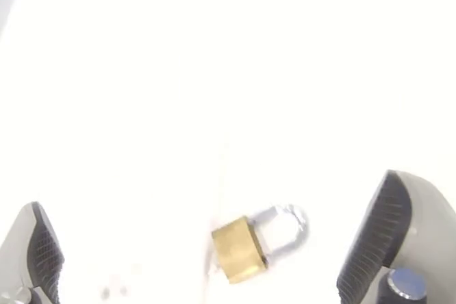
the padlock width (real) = 0.040m
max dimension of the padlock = 0.076m
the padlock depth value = 0.255m
